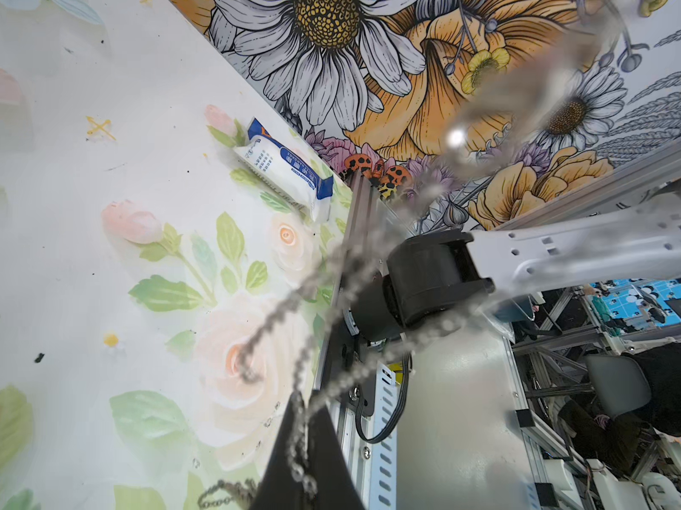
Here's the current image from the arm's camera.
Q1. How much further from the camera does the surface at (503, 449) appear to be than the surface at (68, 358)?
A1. 359 mm.

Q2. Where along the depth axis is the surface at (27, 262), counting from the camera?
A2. 158 mm.

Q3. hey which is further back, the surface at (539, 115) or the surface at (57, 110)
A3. The surface at (539, 115).

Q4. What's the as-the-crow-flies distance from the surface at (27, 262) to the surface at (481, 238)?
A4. 352 mm.

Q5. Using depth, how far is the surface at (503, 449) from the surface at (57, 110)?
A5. 715 mm.

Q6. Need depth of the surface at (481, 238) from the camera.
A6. 287 mm.

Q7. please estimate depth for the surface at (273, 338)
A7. 270 mm.

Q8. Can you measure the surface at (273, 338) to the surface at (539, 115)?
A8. 515 mm.

